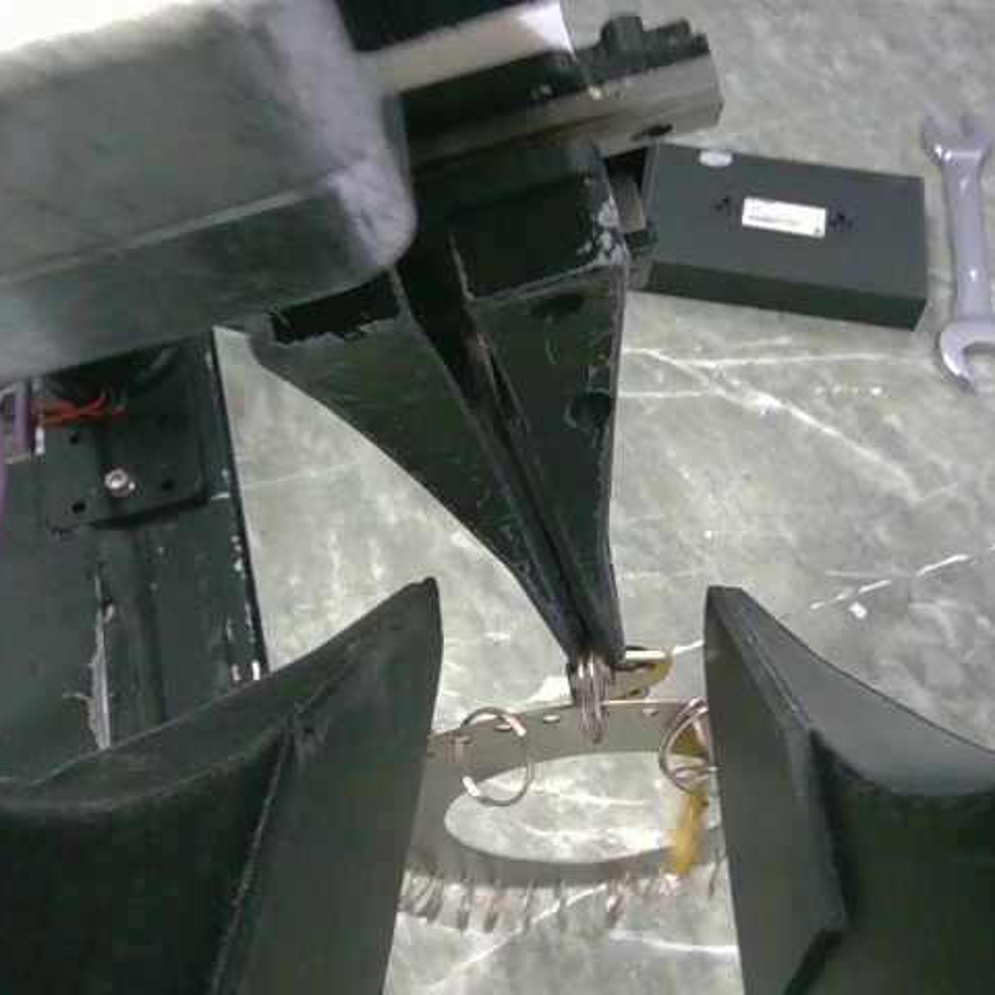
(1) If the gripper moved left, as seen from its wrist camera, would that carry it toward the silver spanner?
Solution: no
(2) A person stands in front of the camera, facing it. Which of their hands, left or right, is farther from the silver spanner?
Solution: right
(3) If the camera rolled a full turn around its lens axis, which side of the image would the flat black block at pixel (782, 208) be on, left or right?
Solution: right
